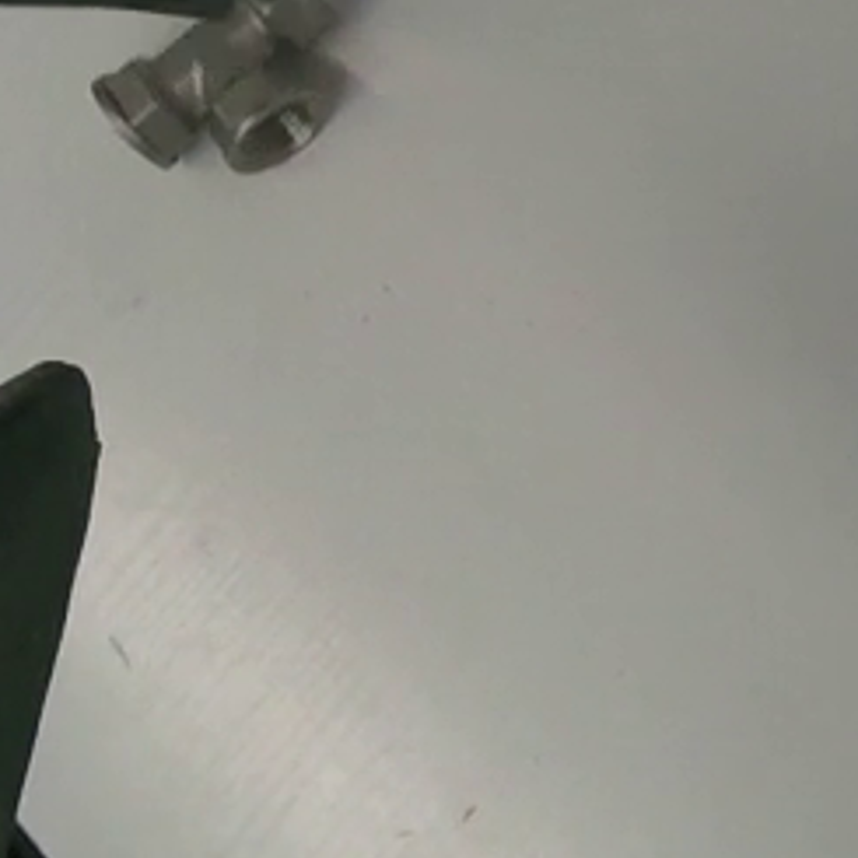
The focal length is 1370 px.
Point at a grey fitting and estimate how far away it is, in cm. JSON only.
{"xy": [250, 78], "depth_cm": 29.7}
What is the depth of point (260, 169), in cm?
31.5
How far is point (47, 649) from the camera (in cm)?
13.4
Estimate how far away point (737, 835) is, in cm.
26.4
